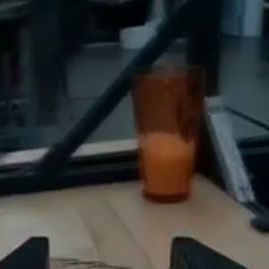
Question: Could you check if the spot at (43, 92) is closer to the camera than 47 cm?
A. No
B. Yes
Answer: B

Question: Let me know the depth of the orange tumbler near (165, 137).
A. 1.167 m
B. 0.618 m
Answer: B

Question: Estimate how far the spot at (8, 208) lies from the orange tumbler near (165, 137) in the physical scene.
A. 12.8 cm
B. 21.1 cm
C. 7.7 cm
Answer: B

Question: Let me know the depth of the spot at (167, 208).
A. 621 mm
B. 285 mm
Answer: A

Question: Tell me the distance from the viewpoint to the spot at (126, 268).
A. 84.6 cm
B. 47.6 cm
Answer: B

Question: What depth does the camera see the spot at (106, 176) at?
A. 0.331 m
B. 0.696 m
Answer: B

